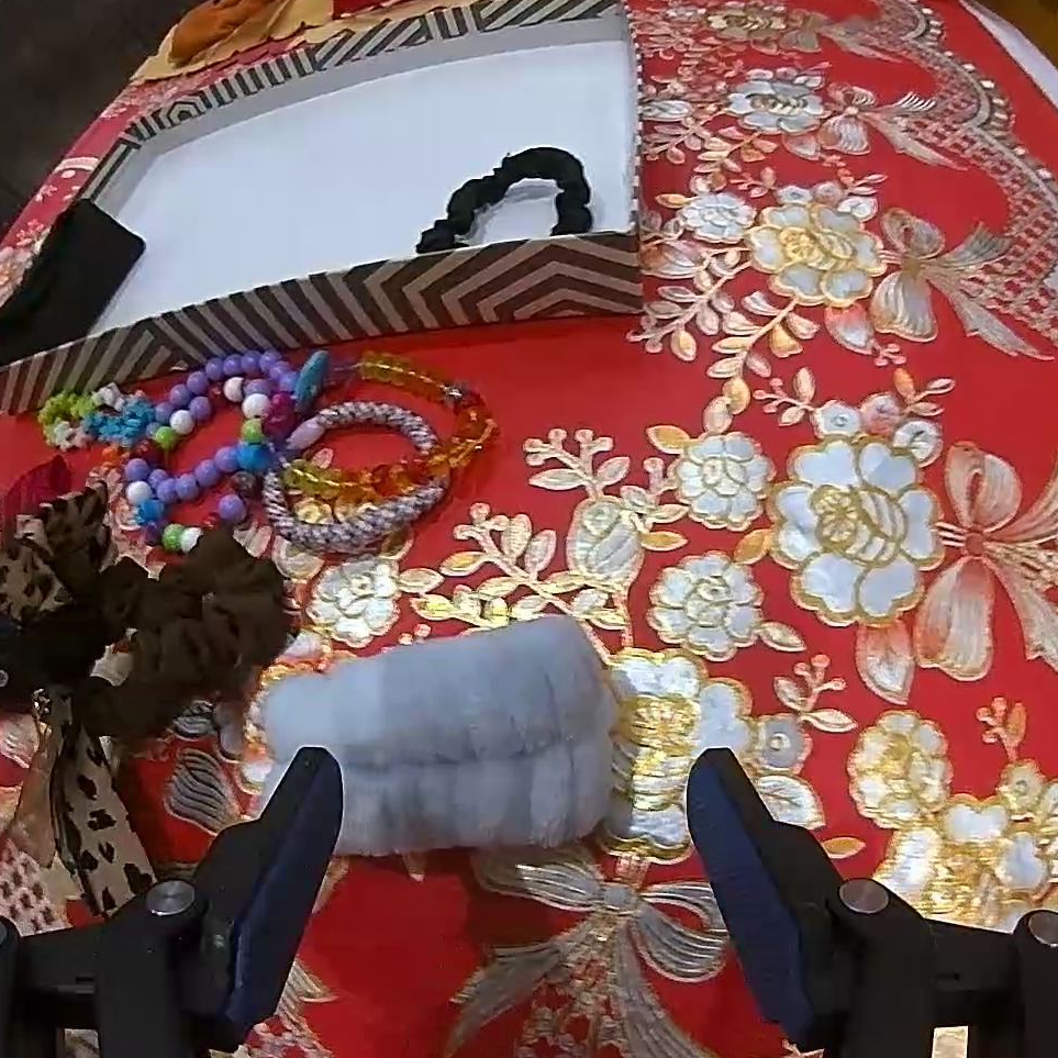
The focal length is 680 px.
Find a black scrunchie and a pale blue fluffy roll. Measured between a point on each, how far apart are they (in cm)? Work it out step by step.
Black scrunchie: pixel (549, 164), depth ≈ 21.6 cm
Pale blue fluffy roll: pixel (470, 739), depth ≈ 13.1 cm
Gap in the image plane ≈ 18.9 cm
Depth gap = 21.6 - 13.1 = 8.5 cm
Straight-line distance = √(gap in the image plane² + depth gap²) = √(18.9² + 8.5²) = 20.7 cm
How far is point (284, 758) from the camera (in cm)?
15.1
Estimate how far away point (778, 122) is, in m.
0.227
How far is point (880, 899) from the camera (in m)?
0.072
